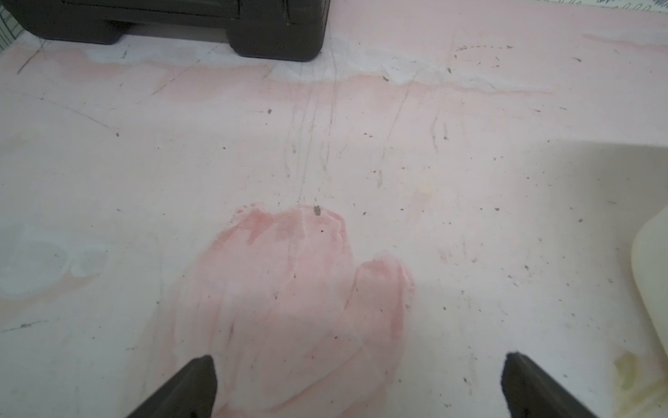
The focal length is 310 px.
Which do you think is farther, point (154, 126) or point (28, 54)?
point (28, 54)

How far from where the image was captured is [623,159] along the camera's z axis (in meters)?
0.198

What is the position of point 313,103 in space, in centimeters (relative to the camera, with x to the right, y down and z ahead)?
(-1.4, -7.3, 22.6)

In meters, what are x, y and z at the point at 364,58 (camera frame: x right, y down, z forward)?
(0.026, -0.120, 0.256)

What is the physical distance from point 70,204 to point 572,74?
1.226 ft

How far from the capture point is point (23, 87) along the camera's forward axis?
0.762 feet

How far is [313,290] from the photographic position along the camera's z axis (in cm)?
15.5

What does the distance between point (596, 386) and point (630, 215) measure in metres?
0.107

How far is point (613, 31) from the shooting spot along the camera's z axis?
0.938 feet

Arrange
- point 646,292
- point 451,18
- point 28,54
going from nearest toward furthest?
point 646,292 < point 28,54 < point 451,18

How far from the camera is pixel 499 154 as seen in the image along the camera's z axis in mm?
201

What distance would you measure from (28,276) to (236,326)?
105mm

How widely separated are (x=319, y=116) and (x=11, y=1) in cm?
22.7

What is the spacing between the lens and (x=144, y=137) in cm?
20.8

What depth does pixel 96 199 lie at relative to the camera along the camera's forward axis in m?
0.184

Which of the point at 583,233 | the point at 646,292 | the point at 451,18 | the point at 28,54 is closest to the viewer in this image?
the point at 646,292

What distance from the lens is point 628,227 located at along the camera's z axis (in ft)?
0.561

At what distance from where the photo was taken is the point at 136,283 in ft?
0.520

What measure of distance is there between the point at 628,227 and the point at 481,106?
12.0 centimetres

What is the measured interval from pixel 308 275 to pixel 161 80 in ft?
0.603

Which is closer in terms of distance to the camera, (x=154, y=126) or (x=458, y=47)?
(x=154, y=126)

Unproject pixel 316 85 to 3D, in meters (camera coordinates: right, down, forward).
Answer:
(-0.013, -0.090, 0.237)
